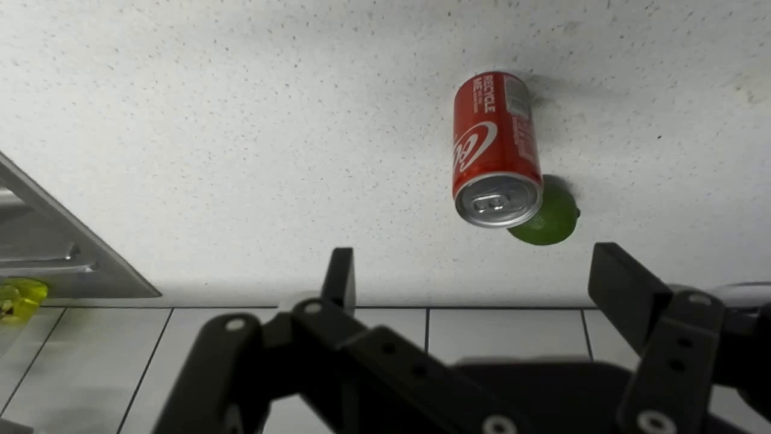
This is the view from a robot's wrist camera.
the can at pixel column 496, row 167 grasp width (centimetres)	5.3
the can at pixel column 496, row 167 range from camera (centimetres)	26.1
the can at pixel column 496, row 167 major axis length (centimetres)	11.1
